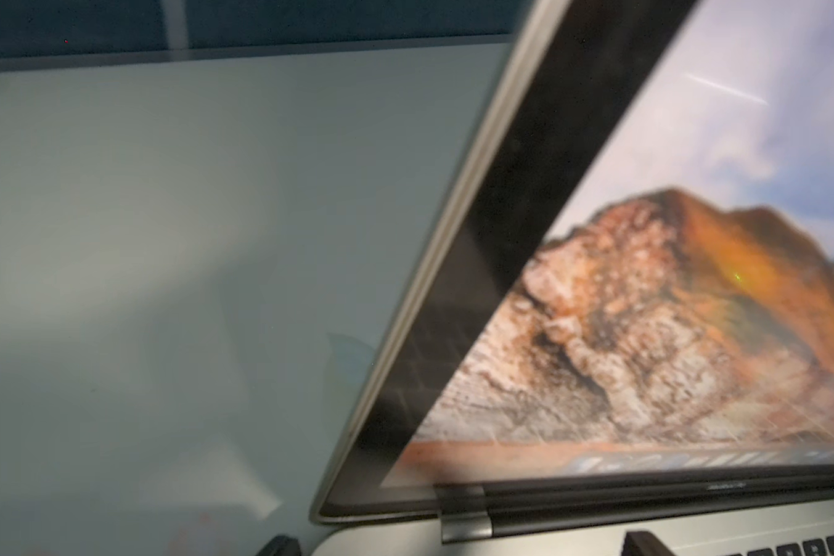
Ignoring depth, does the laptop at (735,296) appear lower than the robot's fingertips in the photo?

no

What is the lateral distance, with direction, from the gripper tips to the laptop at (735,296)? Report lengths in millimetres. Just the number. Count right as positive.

45

